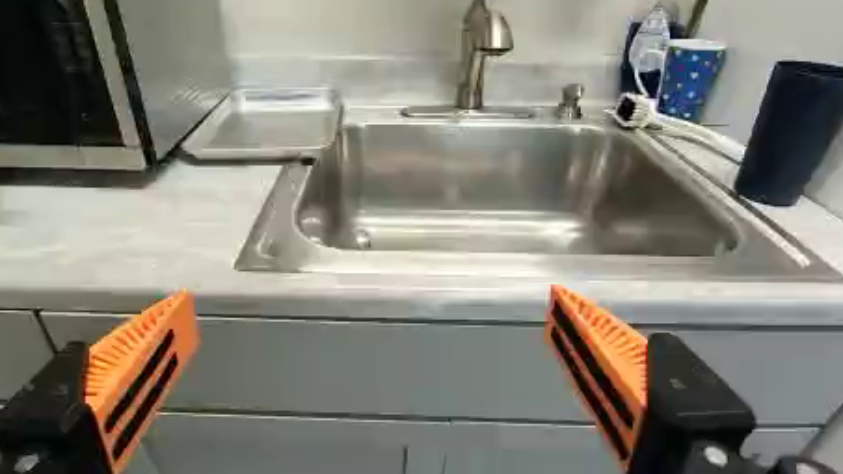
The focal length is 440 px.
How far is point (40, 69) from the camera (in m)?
0.54
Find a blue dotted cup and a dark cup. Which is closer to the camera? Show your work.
Blue dotted cup: pixel (695, 60), depth ≈ 73.9 cm
Dark cup: pixel (810, 97), depth ≈ 49.6 cm
Compare the depths: 49.6 < 73.9
Closer: dark cup
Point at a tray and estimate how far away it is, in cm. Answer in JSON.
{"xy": [272, 123], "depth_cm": 82.7}
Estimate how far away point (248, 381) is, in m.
0.51
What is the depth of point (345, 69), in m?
0.93
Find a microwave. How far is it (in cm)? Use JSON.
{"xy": [86, 23], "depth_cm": 51.3}
